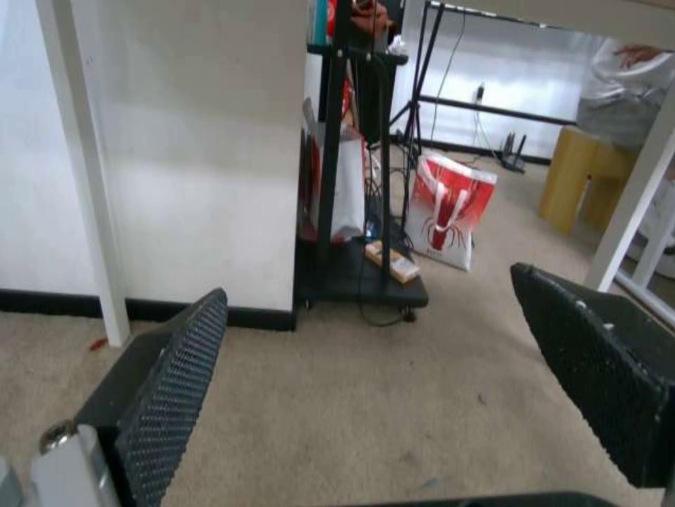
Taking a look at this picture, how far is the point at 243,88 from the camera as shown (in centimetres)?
74.9

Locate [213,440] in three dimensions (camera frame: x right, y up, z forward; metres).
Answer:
(-0.255, -0.290, 0.702)

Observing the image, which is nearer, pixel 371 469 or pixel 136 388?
pixel 136 388

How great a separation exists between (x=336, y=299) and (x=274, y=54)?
1.752 ft

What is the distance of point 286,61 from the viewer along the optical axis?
73.8cm

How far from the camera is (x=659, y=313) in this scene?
133.2 centimetres

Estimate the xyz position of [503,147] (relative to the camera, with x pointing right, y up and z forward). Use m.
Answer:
(1.452, 0.693, 3.009)

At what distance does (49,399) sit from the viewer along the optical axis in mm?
722

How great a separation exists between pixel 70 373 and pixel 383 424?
72.0cm

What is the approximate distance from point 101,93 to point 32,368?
0.49 m

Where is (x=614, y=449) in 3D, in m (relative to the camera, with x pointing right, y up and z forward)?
(0.063, -0.034, 0.078)

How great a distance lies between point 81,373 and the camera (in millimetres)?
781

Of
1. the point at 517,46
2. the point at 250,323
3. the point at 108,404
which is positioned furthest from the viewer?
the point at 517,46

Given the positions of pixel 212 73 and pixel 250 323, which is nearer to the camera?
pixel 212 73

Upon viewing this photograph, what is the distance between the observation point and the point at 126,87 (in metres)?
0.72

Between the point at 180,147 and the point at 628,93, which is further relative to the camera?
the point at 628,93

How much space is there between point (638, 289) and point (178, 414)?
6.126ft

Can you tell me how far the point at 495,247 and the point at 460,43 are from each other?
1638 mm

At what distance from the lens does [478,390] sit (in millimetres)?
916

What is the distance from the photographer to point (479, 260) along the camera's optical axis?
59.03 inches

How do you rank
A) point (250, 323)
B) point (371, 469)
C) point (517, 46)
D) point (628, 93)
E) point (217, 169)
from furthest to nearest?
point (517, 46) > point (628, 93) > point (250, 323) > point (217, 169) > point (371, 469)

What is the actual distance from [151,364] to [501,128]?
3.32m

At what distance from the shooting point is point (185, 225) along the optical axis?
2.776 feet
